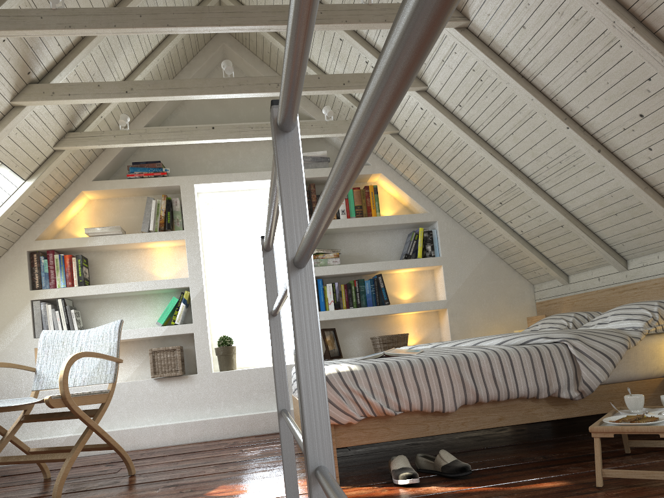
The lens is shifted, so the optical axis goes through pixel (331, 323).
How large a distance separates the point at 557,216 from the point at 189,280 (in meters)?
2.39

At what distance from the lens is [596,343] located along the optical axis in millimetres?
2282

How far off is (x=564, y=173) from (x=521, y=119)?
0.37 meters

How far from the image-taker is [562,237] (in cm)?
346

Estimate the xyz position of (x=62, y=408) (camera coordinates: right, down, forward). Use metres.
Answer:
(-1.79, 0.57, 3.78)

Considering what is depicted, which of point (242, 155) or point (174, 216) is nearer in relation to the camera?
point (174, 216)

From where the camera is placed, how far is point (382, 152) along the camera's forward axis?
4078mm

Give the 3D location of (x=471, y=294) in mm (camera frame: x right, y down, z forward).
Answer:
(1035, -215, 4225)

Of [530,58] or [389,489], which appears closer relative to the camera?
[389,489]

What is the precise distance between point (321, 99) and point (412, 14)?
4.10 metres

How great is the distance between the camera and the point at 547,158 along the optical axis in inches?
115

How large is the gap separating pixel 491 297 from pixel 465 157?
1.21m

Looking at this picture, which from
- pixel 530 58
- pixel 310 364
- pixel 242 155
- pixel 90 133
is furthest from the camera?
pixel 242 155

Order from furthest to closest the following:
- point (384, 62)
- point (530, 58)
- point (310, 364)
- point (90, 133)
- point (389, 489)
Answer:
point (90, 133) > point (530, 58) > point (389, 489) > point (310, 364) > point (384, 62)

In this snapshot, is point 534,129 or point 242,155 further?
point 242,155

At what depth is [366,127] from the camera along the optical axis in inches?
10.6

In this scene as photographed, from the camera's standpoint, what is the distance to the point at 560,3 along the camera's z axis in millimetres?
2113

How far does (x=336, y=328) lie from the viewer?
4273mm

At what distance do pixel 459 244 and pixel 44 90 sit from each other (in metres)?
2.82

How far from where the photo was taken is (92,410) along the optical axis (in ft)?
9.00

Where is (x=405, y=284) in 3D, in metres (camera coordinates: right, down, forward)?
(0.56, -0.30, 4.37)

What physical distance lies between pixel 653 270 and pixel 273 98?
2.88 metres

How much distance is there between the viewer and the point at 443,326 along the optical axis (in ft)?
14.2
